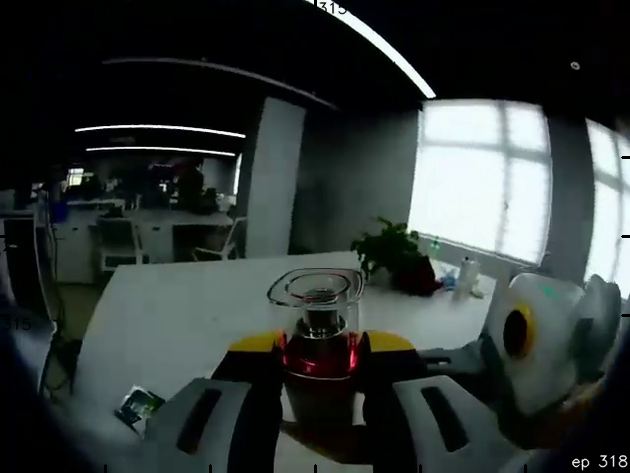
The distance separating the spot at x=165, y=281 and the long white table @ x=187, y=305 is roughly 0.25 metres.
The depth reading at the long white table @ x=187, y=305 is 0.62 metres.
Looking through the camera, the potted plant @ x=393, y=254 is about 0.98 metres away.
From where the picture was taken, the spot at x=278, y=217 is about 3.14 metres away.
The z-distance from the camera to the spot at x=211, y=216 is 2.71 metres.
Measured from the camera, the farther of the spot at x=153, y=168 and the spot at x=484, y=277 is the spot at x=153, y=168.
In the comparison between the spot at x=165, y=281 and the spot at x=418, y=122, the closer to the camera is the spot at x=165, y=281.
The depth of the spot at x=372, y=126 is 2.76 metres.
